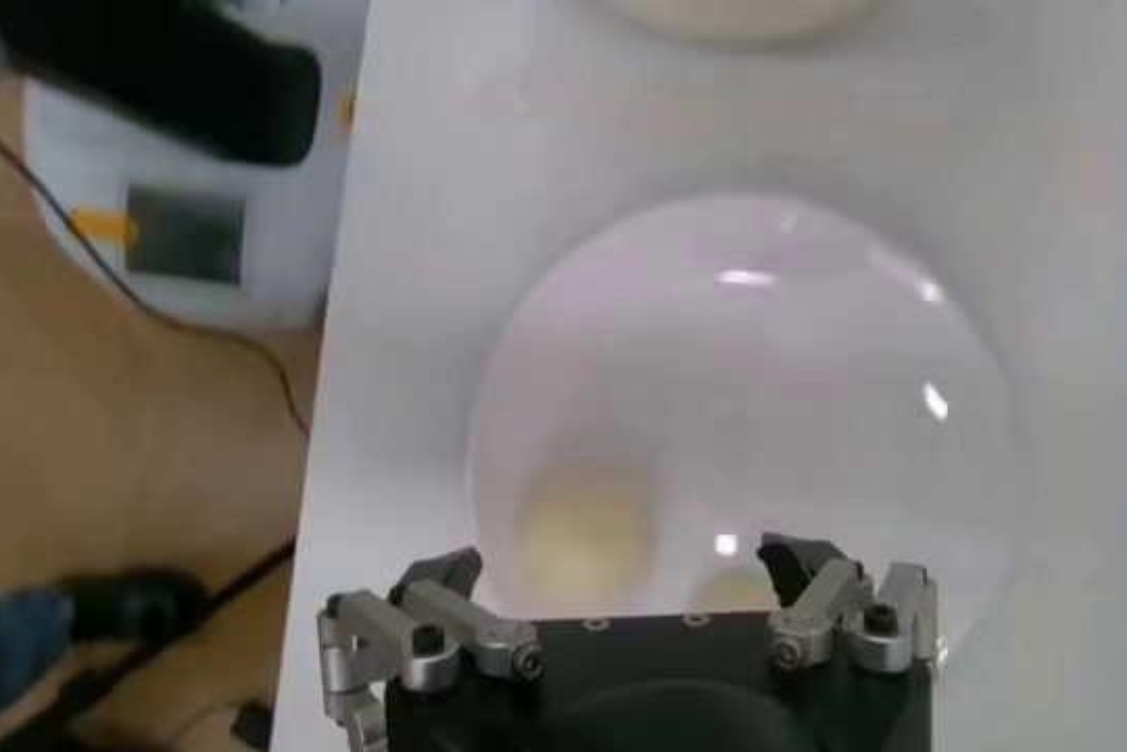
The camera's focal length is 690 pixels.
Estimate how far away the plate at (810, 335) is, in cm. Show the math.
Actual size ≈ 31.7 cm
Opposite edges: (479, 399), (1006, 422)
Size in the image = √((1006 - 479)² + (422 - 399)²) = 528 px
Distance = focal length × actual size / size in the image = 690 × 31.7 / 528 = 41.4 cm
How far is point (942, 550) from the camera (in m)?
0.412
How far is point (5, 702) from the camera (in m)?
0.913
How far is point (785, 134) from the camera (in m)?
0.427
